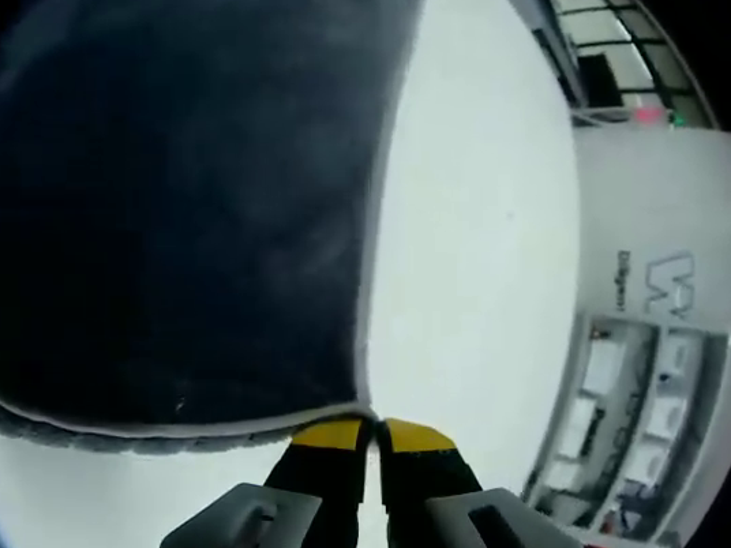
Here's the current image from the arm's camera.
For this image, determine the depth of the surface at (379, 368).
17.0 cm.
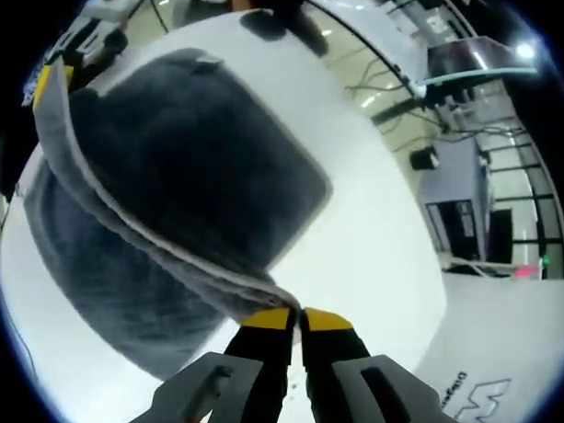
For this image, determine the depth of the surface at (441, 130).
189.6 cm.
